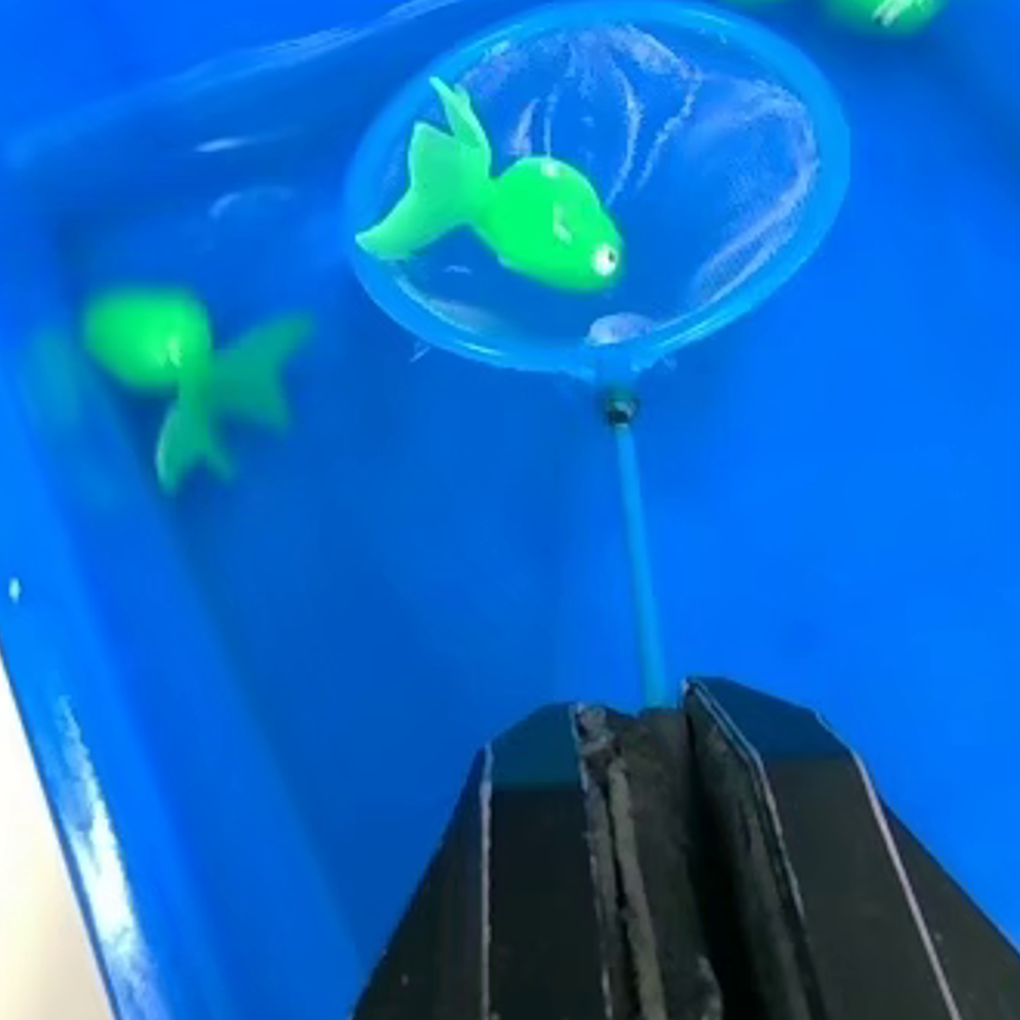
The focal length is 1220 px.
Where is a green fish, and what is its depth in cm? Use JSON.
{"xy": [542, 217], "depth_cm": 17.0}
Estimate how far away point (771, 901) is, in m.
0.066
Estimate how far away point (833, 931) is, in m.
0.063
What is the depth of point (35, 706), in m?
0.105
